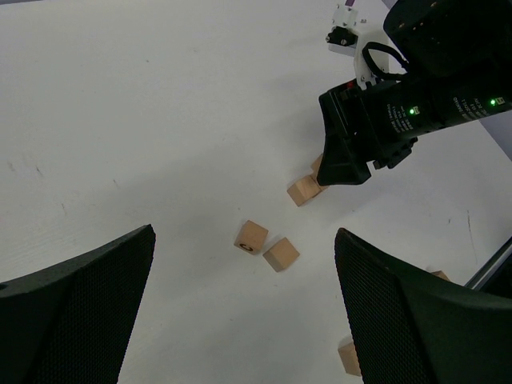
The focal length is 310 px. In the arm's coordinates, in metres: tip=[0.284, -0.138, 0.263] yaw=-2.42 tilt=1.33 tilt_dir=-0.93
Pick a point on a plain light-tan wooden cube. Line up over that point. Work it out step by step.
Plain light-tan wooden cube: at (283, 254)
Going straight down, the gripper lands at: (188, 294)
Offset right in the image ≈ 0.111 m
Offset up in the image ≈ 0.052 m
Image right, in the arm's axes = (cos(yaw), sin(yaw)) = (cos(-2.42), sin(-2.42)) = (-0.751, -0.661)
Image up, in the arm's axes = (-sin(yaw), cos(yaw)) = (0.661, -0.751)
Move = offset right * image right + offset up * image up = 0.111 * (-0.751, -0.661) + 0.052 * (0.661, -0.751) = (-0.049, -0.112) m
New position = tip + move = (0.284, -0.138) + (-0.049, -0.112) = (0.235, -0.250) m
Length of the move = sqrt((-0.049)^2 + (-0.112)^2) = 0.122 m
Already lined up (within 0.02 m)? 0.122 >= 0.02, so no
